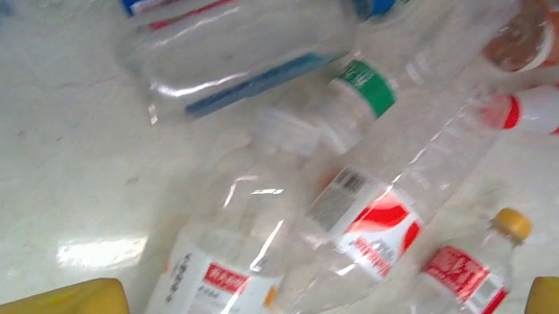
Suppose the red-label bottle at column 376, row 227 gets towed away from the blue-cap bottle at column 256, row 40. Which side of the red-label bottle at column 376, row 227 is at the front, left or right?
Answer:
right
If the goal is to get the red-label bottle at column 376, row 227 nearer the photo's vertical midline, should I tap its right or left side?
Answer:
right
If the photo is revealed on screen with an upward wipe, which of the blue-cap bottle at column 256, row 40 or the red-label bottle at column 376, row 227 shows up first?
Answer:
the red-label bottle
